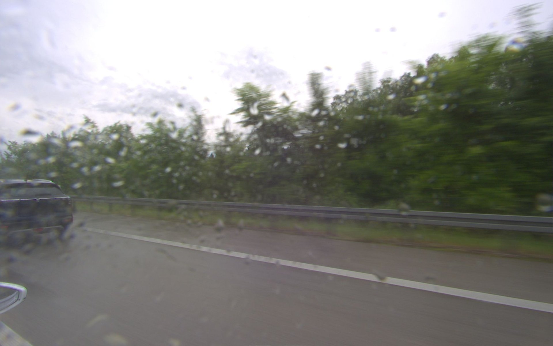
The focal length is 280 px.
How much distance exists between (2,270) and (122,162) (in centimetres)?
1597

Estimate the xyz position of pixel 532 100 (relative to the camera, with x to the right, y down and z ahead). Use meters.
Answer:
(8.01, -2.33, 8.85)

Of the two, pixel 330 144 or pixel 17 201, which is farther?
pixel 330 144

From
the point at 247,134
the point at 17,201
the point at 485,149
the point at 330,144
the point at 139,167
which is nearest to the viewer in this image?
the point at 17,201

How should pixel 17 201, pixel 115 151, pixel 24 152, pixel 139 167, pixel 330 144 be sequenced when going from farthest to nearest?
pixel 24 152, pixel 115 151, pixel 139 167, pixel 330 144, pixel 17 201

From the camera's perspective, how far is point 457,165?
30.4 feet

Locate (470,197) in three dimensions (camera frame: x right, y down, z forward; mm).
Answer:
(5993, 577, 8750)

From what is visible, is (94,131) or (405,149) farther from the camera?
(94,131)

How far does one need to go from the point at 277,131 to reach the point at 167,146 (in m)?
8.23

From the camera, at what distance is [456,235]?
8.74m

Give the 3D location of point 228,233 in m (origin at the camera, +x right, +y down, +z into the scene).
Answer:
(-1.42, 1.55, 8.27)

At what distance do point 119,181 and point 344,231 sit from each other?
1716cm

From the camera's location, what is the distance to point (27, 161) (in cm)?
2931

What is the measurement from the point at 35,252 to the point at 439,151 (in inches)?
435

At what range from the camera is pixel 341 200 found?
27424mm

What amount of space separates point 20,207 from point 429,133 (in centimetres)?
1146

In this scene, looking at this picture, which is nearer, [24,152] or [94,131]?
[94,131]

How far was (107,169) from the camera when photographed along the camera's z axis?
19508 millimetres

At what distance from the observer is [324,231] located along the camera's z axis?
29.3ft

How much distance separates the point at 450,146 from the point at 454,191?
148 centimetres

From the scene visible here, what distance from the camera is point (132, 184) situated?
19.1 m

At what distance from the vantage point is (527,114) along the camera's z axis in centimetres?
841

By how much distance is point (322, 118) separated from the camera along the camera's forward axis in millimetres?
11660
